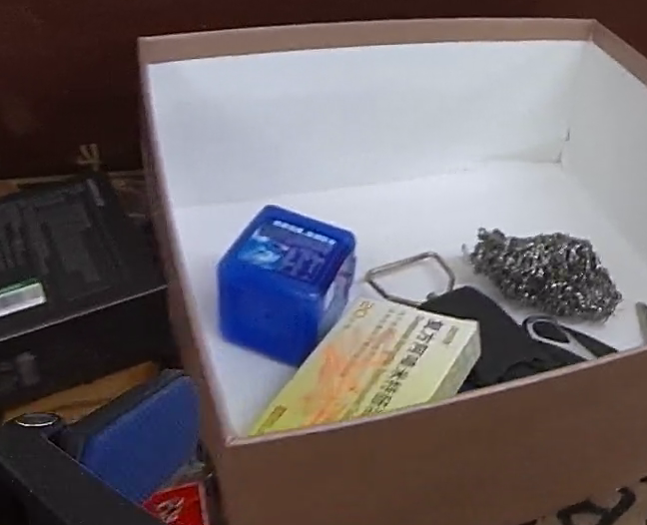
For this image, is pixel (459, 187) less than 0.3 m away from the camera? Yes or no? no
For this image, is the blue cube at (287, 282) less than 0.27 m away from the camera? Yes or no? no
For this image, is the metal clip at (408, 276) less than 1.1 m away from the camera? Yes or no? yes
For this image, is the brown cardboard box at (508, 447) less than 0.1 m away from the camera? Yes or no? no
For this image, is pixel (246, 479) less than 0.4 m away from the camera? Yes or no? yes
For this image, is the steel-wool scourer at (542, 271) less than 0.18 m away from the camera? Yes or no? no
